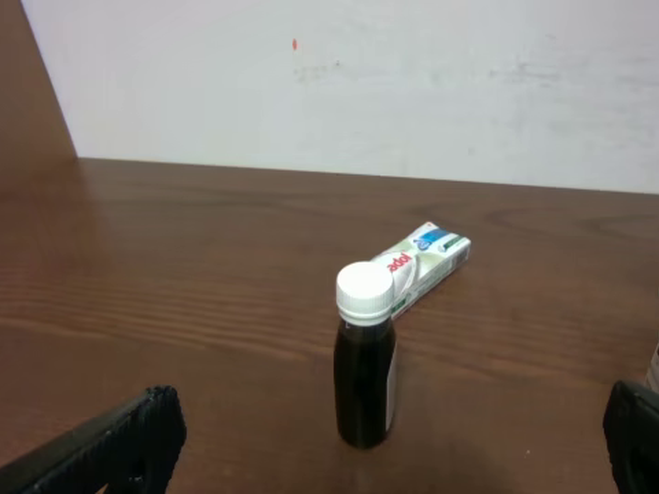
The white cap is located 13.1 centimeters from the end effector's fingertips.
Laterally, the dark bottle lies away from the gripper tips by 0.8 centimeters left.
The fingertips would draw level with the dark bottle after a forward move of 11.9 centimeters.
